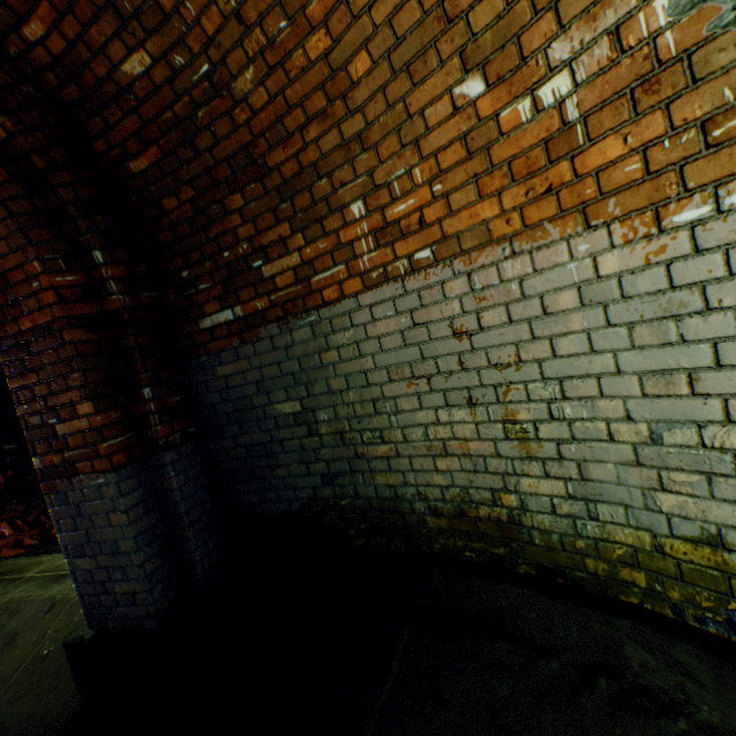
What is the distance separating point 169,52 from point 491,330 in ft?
7.52

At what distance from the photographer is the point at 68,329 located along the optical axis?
90.4 inches

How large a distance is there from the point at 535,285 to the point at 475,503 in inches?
46.9

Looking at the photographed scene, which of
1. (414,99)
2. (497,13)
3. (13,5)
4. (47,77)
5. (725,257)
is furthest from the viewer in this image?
(47,77)

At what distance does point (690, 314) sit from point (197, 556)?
3.10 m

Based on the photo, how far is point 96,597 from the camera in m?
2.55

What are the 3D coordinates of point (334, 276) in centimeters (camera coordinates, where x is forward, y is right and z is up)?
(220, -20, 55)

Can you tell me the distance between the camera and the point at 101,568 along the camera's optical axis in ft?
8.20

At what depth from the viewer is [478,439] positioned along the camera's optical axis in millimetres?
1914

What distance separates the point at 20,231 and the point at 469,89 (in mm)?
2539

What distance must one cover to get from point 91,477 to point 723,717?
130 inches

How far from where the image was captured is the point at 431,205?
1757 mm

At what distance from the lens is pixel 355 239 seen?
6.76 feet

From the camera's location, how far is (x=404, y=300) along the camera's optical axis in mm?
2000

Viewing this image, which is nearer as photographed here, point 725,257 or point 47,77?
point 725,257

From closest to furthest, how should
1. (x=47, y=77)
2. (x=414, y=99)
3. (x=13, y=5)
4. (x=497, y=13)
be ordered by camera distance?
(x=497, y=13)
(x=414, y=99)
(x=13, y=5)
(x=47, y=77)

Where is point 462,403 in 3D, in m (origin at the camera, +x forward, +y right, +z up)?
(1.93, 0.50, -0.18)

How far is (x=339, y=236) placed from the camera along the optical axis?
6.92ft

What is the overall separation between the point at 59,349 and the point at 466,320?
250cm

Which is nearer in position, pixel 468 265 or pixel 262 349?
pixel 468 265

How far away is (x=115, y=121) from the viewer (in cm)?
232

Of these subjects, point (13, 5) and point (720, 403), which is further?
point (13, 5)

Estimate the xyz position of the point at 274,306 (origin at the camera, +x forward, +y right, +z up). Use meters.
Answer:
(2.47, -0.63, 0.41)
